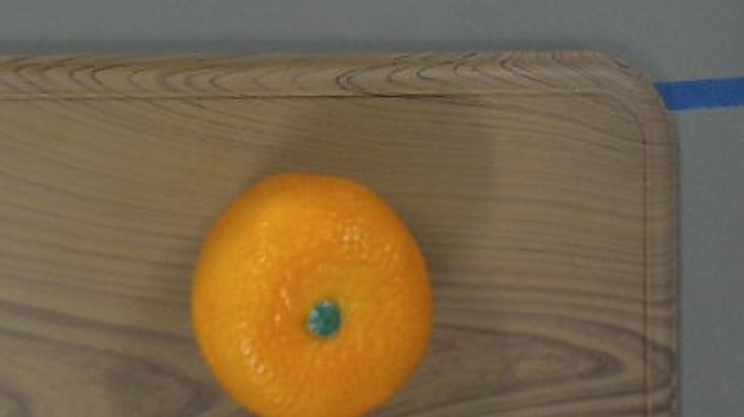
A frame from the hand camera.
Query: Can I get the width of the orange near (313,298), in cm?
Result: About 6.8 cm.
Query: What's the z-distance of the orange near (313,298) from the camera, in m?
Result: About 0.226 m.
